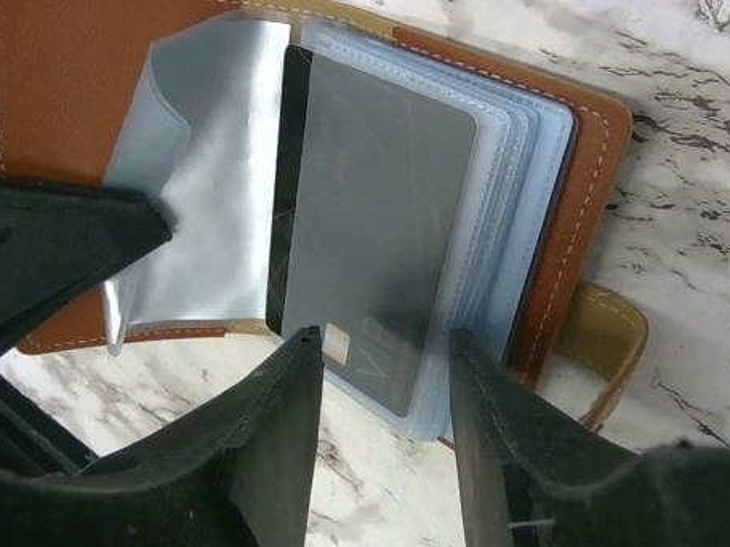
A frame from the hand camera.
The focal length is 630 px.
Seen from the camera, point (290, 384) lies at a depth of 10.9 centimetres.
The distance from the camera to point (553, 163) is 11.8 centimetres.
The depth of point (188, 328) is 19.3 centimetres.
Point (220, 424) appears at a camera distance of 9.1 centimetres.
